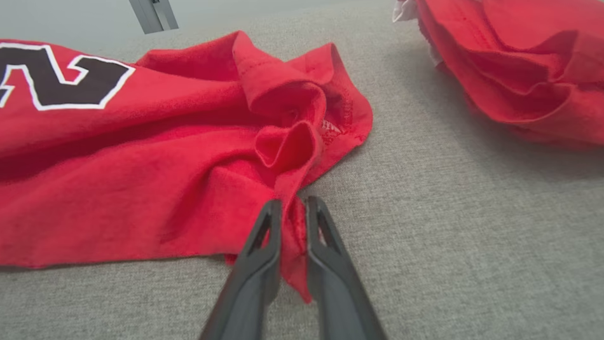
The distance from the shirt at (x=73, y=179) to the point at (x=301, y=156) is 9.8 centimeters.
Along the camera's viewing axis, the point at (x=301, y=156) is 12.4 centimeters out.
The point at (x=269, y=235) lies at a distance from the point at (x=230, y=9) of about 65.5 centimeters.
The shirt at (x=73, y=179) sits 12.9 centimeters from the camera.
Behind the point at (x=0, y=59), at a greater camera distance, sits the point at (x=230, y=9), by 48.1 centimeters.
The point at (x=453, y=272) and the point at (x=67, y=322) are 16.5 centimeters apart.
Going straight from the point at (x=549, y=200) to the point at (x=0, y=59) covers 27.6 centimeters.
